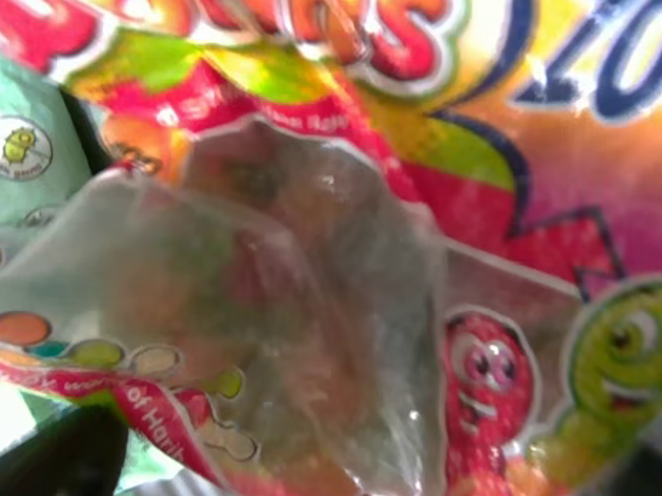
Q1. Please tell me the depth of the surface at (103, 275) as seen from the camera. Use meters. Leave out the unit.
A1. 0.076

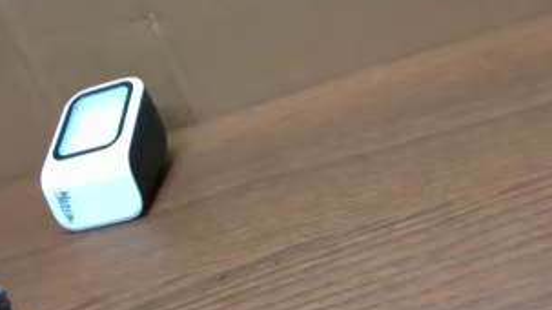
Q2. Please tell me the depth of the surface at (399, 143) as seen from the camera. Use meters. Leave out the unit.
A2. 0.479

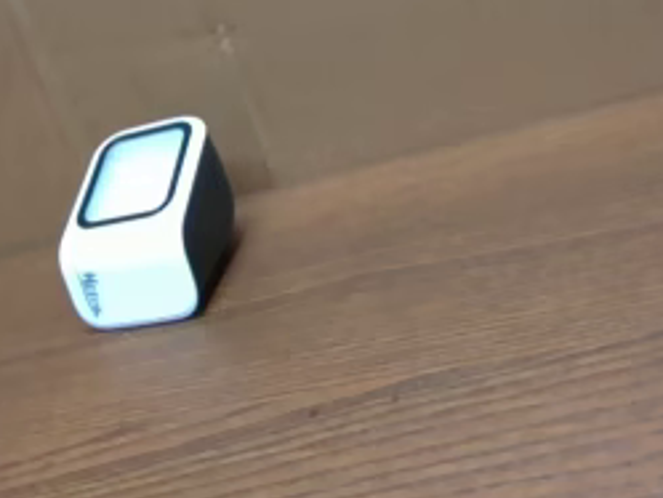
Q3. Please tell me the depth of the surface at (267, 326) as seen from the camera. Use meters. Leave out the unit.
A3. 0.496

